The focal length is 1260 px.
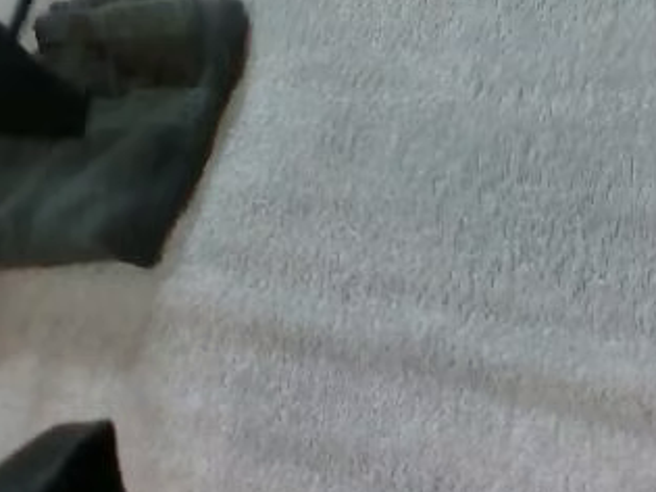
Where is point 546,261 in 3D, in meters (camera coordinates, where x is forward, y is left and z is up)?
(0.475, -0.082, -0.006)

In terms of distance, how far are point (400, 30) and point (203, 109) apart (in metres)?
0.111

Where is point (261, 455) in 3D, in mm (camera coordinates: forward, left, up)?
(546, 27, -88)

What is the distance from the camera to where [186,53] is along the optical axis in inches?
24.15

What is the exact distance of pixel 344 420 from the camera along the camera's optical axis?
52.3cm

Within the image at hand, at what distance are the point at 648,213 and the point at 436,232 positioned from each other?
0.312 ft

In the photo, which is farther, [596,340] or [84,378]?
[84,378]

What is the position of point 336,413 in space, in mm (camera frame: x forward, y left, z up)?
(527, -4, -69)

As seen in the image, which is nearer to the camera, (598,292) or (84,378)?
(598,292)

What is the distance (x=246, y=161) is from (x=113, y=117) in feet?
0.230

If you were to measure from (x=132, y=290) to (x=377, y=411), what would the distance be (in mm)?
166

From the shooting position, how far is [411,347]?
20.14 inches

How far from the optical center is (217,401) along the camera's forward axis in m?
0.571

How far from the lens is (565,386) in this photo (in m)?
0.461

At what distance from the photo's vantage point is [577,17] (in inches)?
19.70

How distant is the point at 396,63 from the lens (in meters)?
0.558

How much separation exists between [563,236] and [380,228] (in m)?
0.090

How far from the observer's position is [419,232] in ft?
1.694

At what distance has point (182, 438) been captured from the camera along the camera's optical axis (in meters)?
0.577

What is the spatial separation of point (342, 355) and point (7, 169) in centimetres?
22.5
